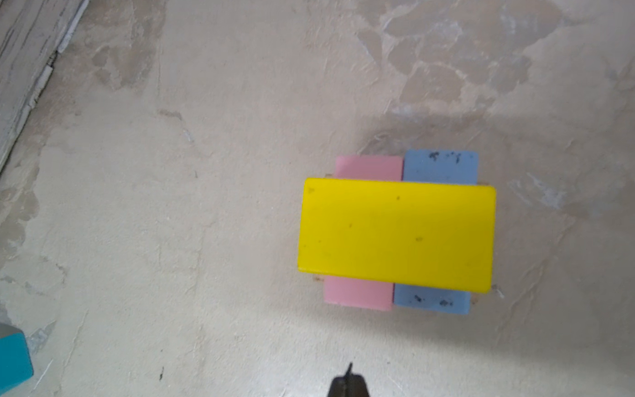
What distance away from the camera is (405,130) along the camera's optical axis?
0.518ft

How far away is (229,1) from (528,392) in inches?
10.01

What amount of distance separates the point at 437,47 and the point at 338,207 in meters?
0.110

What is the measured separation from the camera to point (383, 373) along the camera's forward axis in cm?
14.3

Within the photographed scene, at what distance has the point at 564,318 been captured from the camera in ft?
0.404

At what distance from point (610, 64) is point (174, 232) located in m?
0.239

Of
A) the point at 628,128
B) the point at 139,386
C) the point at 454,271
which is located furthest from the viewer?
the point at 139,386

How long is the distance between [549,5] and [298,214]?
0.513 feet

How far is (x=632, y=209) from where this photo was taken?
0.398 ft

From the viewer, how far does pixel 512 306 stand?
13.0 centimetres

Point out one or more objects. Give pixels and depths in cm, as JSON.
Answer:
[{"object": "yellow block", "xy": [398, 233], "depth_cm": 9.3}]

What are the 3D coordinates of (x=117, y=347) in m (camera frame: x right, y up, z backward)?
(-0.120, -0.085, -0.193)

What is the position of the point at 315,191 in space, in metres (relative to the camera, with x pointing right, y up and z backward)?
(0.000, 0.002, -0.103)

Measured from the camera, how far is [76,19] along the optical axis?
237 millimetres

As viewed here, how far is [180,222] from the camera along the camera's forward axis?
0.192 metres

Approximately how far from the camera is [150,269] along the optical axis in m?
0.194

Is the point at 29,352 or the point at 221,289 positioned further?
the point at 29,352

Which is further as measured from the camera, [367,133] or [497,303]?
[367,133]
